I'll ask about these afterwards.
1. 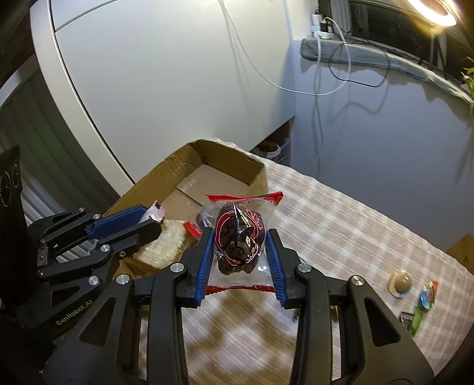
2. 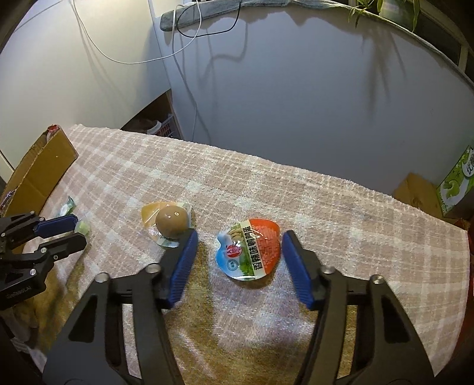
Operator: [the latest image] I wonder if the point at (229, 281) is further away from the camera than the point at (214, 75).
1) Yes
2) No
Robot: 2
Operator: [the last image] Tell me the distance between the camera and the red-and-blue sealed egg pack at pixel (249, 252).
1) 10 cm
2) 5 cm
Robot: 1
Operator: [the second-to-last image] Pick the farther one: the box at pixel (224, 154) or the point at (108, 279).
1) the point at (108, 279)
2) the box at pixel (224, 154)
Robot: 2
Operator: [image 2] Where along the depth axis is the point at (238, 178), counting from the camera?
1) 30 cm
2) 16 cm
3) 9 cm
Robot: 2
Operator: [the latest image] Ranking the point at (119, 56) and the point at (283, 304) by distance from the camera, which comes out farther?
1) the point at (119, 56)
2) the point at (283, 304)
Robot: 1
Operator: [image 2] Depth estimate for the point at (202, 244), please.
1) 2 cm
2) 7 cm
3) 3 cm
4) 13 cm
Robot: 4
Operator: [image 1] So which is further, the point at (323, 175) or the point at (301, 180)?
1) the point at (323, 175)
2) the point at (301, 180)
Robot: 1
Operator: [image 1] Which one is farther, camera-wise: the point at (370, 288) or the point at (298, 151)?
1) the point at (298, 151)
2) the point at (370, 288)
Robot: 1
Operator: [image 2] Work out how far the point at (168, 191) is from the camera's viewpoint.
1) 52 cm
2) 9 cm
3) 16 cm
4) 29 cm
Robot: 3
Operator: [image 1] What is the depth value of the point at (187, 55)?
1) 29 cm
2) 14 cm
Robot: 1
